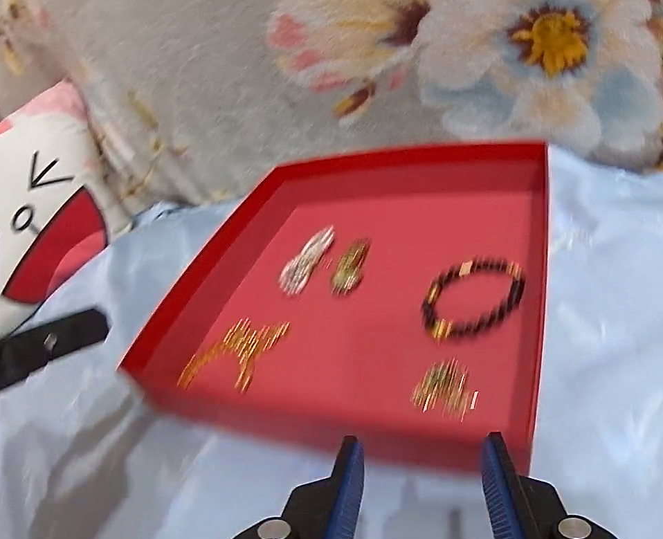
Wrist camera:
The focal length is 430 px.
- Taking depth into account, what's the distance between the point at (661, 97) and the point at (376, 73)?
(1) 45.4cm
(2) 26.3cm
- (2)
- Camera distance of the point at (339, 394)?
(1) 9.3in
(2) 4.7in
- (1)
